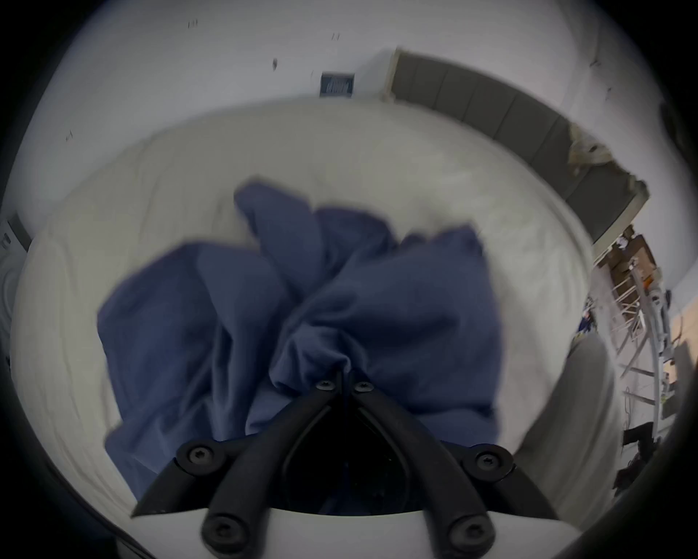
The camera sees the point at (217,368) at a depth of 12.0 centimetres.
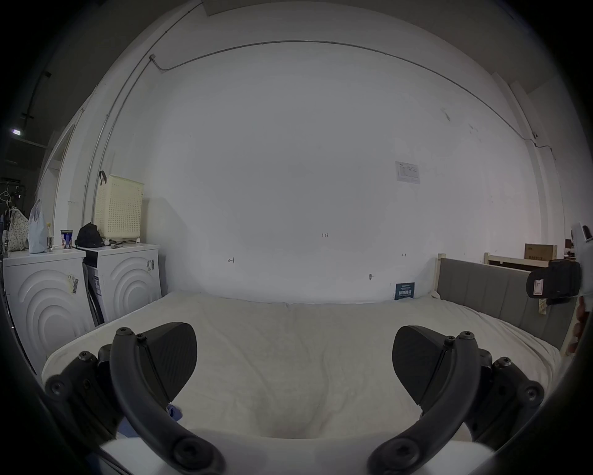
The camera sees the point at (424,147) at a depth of 112.8 centimetres.
